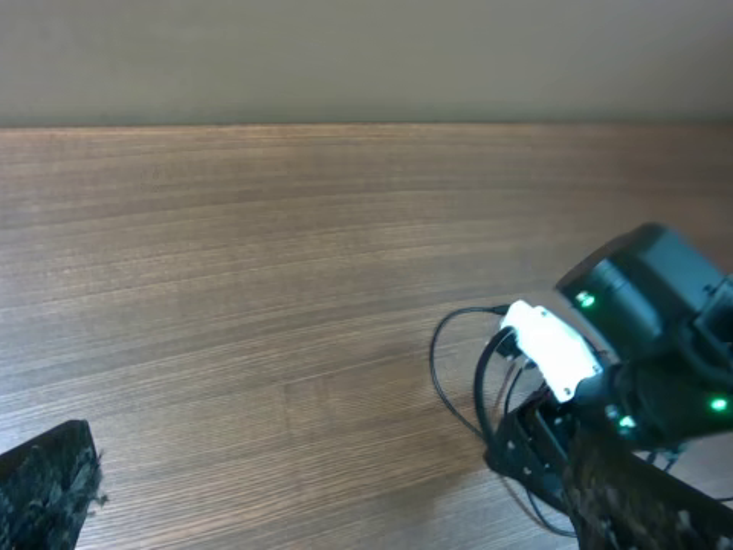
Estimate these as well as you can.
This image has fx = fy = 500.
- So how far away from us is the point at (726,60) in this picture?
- 685 millimeters
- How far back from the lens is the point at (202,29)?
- 424 millimeters
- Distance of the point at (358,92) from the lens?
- 549 millimeters
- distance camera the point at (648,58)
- 636 millimeters
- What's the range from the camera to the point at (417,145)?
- 589 millimeters
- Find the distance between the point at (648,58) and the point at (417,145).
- 318 millimeters
